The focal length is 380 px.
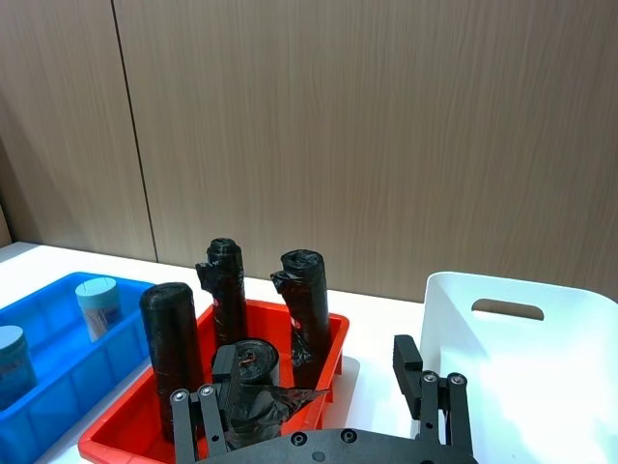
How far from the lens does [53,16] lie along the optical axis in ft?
2.065

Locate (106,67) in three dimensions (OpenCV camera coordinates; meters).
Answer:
(-0.338, -0.279, 0.636)

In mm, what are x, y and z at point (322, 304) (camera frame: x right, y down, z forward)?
(16, 76, 400)

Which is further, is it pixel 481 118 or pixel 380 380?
pixel 481 118

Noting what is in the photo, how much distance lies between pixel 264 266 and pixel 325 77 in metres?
0.333

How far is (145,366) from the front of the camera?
1.576 feet

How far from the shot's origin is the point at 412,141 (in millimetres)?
531

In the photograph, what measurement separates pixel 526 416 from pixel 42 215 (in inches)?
36.60

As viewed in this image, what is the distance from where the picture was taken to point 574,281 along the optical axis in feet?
1.740

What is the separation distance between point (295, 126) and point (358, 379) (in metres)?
0.367

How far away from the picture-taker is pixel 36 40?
2.151 feet

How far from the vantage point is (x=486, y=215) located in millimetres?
536

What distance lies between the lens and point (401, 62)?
500mm

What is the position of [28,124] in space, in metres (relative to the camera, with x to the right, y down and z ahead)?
(-0.539, -0.209, 0.728)

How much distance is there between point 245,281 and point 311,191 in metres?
0.210

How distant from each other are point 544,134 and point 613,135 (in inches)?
2.91

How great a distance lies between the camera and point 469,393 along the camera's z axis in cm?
43.5

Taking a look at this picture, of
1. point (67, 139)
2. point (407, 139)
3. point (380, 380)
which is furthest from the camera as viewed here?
point (67, 139)

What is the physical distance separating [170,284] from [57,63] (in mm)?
568

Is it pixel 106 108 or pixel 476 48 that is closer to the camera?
pixel 476 48

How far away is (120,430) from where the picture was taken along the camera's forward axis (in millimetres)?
328

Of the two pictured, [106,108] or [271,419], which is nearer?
[271,419]

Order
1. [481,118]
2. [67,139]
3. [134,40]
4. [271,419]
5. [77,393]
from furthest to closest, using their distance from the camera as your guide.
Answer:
[67,139], [134,40], [481,118], [77,393], [271,419]
